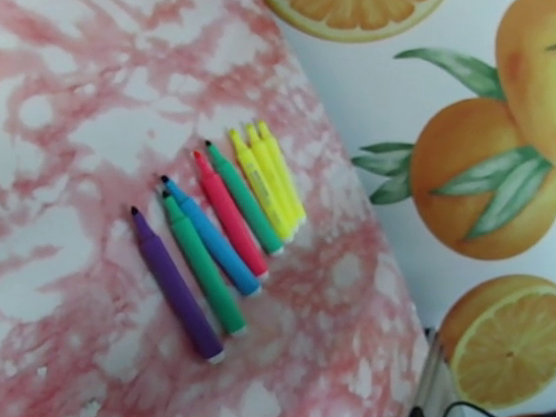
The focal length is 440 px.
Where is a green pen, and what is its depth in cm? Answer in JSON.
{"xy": [224, 305], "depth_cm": 32.2}
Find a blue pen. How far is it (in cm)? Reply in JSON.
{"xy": [221, 249], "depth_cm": 33.6}
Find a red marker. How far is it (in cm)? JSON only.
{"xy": [221, 199], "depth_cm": 35.7}
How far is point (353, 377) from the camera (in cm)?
46.0
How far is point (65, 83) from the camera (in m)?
0.275
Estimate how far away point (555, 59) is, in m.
0.455
